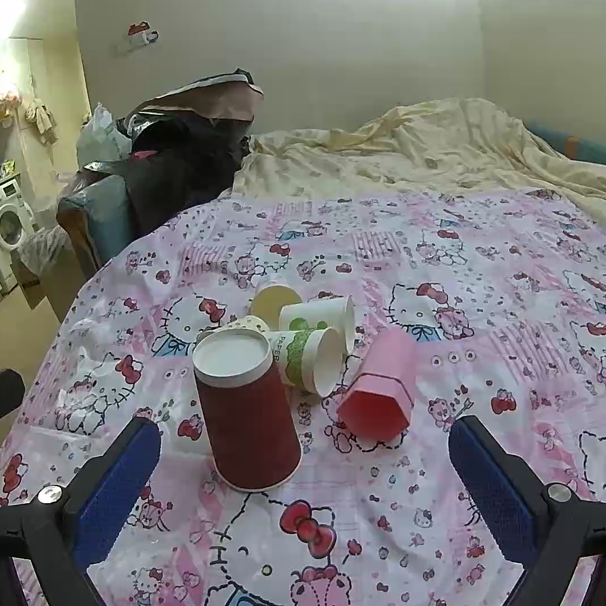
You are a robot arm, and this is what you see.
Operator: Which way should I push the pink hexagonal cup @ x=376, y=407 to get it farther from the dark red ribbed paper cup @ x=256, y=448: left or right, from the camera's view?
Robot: right
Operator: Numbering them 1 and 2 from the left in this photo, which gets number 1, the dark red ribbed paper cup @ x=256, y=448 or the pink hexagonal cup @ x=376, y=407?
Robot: the dark red ribbed paper cup
